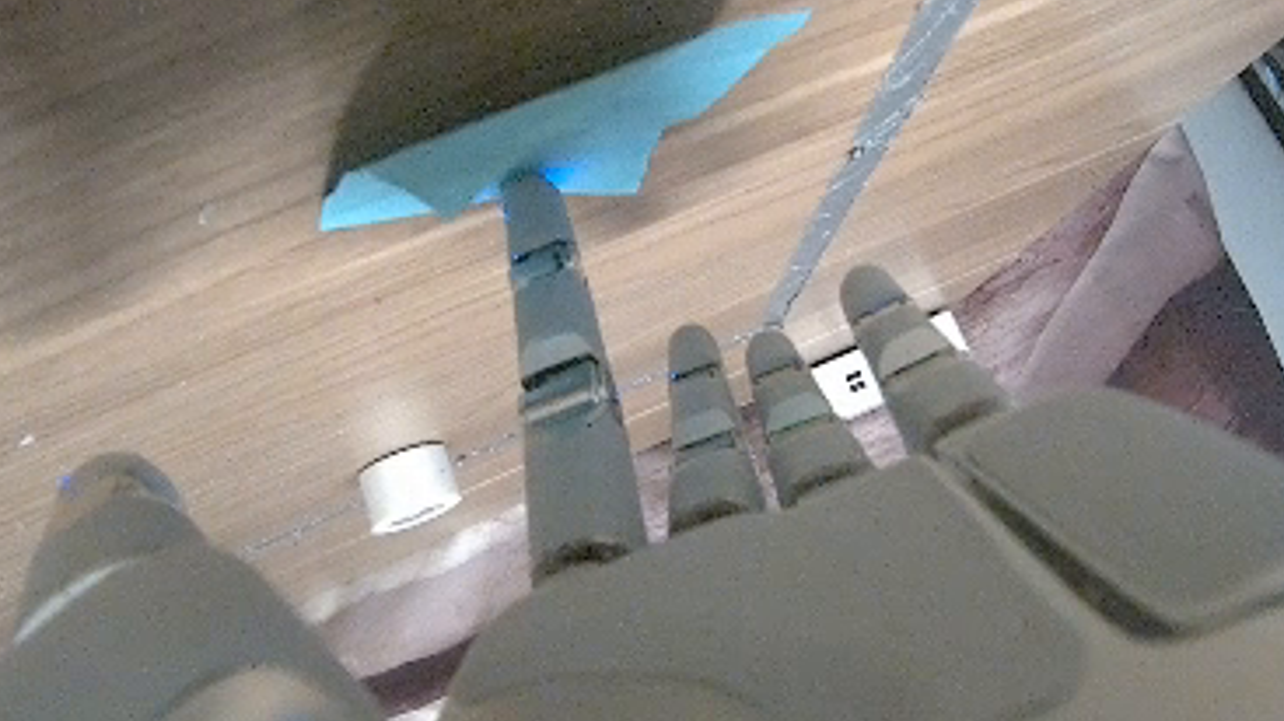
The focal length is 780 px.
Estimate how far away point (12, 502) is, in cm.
22.2
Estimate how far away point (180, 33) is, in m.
0.105
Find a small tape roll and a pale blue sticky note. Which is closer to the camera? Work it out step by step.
Small tape roll: at (414, 495), depth ≈ 34.1 cm
Pale blue sticky note: at (582, 131), depth ≈ 16.1 cm
Compare the depths: 16.1 < 34.1
Closer to the camera: pale blue sticky note
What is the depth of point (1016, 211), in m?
0.417
